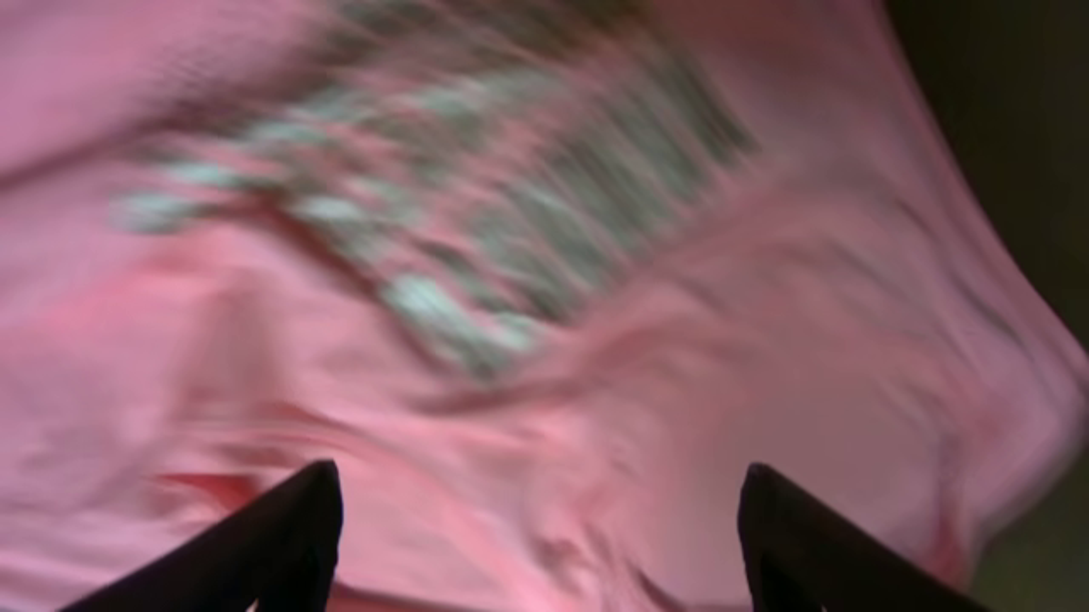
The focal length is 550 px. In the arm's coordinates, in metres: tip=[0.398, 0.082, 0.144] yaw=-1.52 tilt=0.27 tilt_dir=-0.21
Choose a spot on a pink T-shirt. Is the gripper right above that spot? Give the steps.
Pink T-shirt: pixel (562, 255)
Where the gripper would land: (517, 328)
Offset right in the picture ~ 0.020 m
Offset up in the picture ~ 0.031 m
Picture right, in the arm's axes = (cos(yaw), sin(yaw)) = (cos(-1.52), sin(-1.52)) = (0.051, -0.999)
Picture up, in the arm's axes = (-sin(yaw), cos(yaw)) = (0.999, 0.051)
Move = offset right * picture right + offset up * picture up = 0.020 * (0.051, -0.999) + 0.031 * (0.999, 0.051) = (0.032, -0.018) m
Goal = tip + move = (0.398, 0.082) + (0.032, -0.018) = (0.430, 0.064) m
Distance to move = sqrt(0.032**2 + (-0.018)**2) = 0.037 m
Lined up (within 0.02 m)? 0.037 >= 0.02, so no
